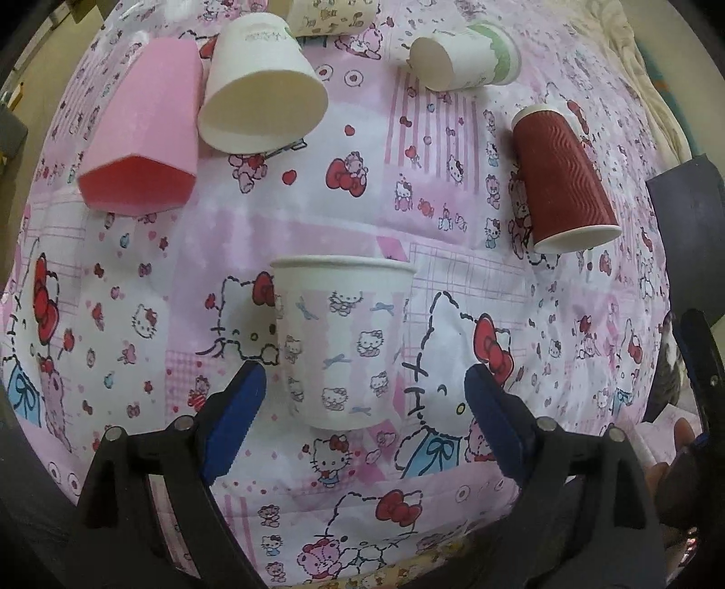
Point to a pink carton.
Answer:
(145, 132)

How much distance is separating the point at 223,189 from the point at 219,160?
0.066 ft

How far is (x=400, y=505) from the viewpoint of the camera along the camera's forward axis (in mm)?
165

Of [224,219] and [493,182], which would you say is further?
[493,182]

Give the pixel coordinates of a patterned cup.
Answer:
(330, 16)

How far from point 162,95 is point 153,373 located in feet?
0.477

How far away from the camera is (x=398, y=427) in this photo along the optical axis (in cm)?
16.2

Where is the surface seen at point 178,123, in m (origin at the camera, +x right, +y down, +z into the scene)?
(-0.085, -0.076, 0.089)

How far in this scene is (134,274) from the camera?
121mm

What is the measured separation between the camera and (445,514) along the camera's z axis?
17.6 centimetres

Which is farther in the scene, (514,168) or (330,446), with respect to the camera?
(514,168)

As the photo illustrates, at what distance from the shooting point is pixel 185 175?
0.098m

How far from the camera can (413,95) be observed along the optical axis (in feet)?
0.605

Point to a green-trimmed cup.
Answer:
(466, 59)

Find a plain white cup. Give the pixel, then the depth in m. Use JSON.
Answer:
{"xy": [263, 91], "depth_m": 0.102}

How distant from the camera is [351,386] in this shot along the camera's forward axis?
105 mm

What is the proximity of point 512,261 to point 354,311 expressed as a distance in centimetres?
17.4

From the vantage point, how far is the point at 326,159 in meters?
0.164

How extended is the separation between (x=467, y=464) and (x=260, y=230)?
0.234 metres

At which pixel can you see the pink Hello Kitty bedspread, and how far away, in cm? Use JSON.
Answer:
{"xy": [190, 253], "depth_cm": 13.6}

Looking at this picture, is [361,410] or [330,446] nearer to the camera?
[361,410]

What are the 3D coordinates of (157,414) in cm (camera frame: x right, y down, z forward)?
(-11.8, 7.1, 11.5)

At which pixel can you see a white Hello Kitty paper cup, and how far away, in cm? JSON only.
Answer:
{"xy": [342, 344], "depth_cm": 10.2}
